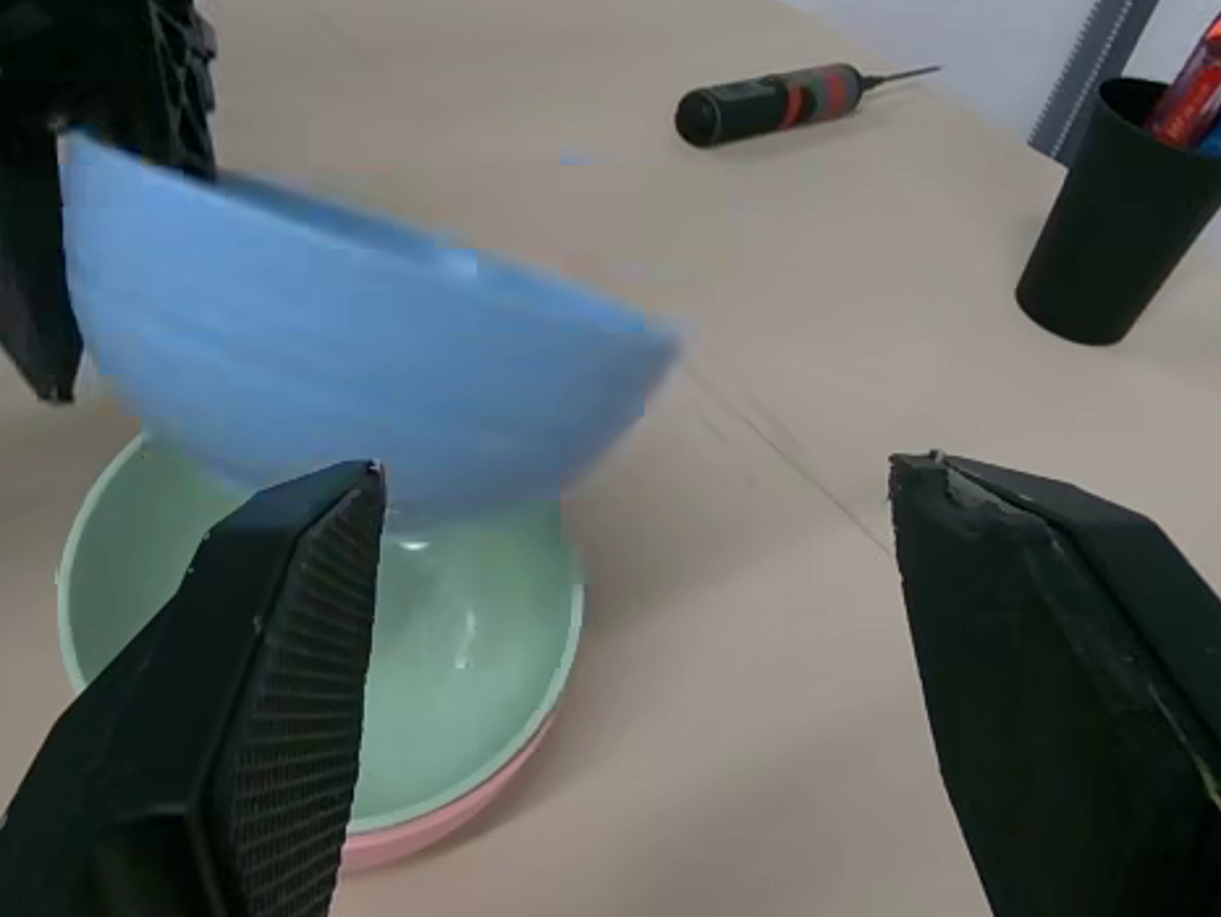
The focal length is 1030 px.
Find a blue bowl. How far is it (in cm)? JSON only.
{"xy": [284, 334], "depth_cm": 16.6}
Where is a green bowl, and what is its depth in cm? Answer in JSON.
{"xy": [483, 603], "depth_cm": 31.4}
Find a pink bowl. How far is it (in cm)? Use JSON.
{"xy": [378, 847], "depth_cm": 24.3}
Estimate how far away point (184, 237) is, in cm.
16.4
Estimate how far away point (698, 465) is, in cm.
41.7
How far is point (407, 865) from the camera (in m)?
0.28
